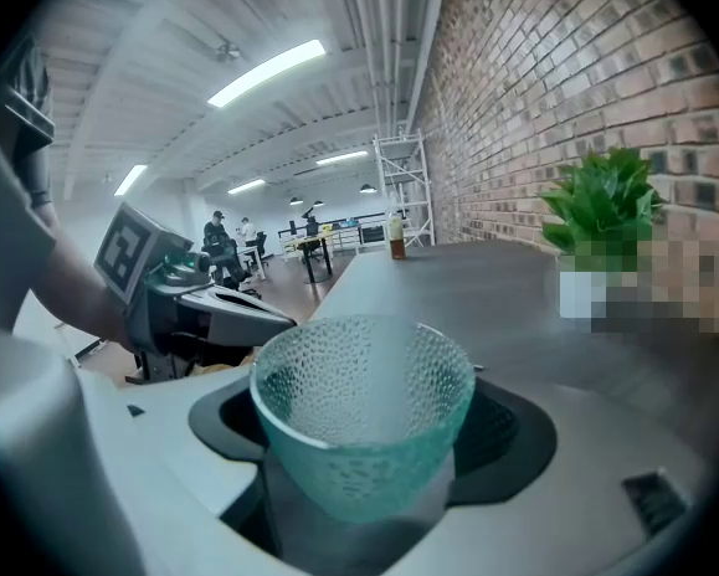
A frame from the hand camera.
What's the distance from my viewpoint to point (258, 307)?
The camera sees point (258, 307) at a depth of 174 mm.
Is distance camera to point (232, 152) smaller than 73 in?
no
